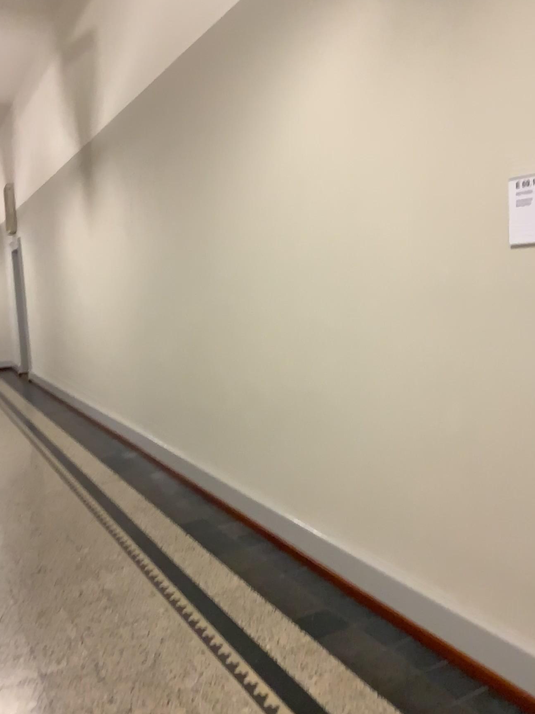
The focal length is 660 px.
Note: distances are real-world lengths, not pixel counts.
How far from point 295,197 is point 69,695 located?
2336mm

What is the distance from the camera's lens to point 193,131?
4.25 m

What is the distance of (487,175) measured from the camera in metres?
2.14

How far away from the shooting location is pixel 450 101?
225 cm

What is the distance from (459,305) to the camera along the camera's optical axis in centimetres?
231

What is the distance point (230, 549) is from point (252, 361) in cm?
107

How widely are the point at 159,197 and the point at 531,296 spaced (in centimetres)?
344

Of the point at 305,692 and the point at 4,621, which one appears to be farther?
the point at 4,621

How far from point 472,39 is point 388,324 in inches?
42.5

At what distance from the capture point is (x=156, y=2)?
4.60m

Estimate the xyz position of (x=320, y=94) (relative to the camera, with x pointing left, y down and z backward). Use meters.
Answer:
(-0.24, -1.19, -2.94)

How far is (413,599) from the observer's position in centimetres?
265

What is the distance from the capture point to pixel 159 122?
4819mm

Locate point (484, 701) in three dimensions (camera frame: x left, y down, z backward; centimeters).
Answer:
(-74, 117, -227)

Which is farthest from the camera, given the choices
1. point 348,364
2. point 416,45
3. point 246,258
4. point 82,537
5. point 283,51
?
point 82,537

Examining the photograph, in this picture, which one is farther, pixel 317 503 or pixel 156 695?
pixel 317 503

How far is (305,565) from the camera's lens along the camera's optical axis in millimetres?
3420

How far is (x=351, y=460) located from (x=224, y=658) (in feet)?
3.22

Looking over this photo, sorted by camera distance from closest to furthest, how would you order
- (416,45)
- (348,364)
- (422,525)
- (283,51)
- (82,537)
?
(416,45)
(422,525)
(348,364)
(283,51)
(82,537)

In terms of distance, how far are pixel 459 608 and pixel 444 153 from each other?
1650 mm

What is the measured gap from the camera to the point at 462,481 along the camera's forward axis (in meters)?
2.39

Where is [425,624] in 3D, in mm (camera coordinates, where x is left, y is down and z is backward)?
(-618, 1043, -2598)
